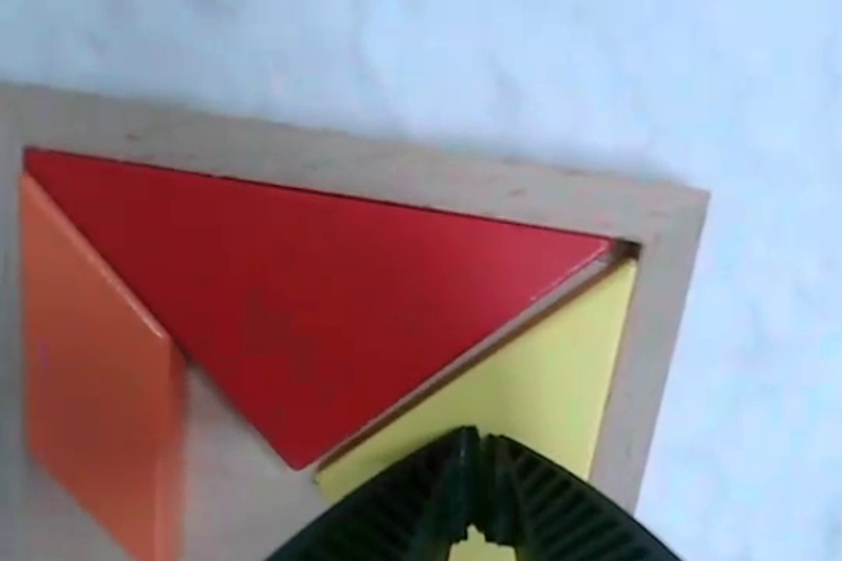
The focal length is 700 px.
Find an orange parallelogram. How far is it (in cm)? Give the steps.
Pixel: (93, 379)
Endpoints: (25, 377), (184, 374)
Apparent span = √((184 − 25)² + (377 − 374)²) = 159 px
Actual span ≈ 2.6 cm
Depth = focal length × actual span / apparent span = 700 × 2.6 / 159 = 11.4 cm
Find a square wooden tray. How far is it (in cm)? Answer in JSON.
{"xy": [668, 285], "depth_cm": 11.3}
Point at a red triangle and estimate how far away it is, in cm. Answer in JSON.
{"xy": [311, 302], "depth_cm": 11.3}
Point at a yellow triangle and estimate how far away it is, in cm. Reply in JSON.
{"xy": [544, 379], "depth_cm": 11.7}
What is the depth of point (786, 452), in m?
0.130
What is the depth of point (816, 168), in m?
0.116
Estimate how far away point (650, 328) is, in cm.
11.5
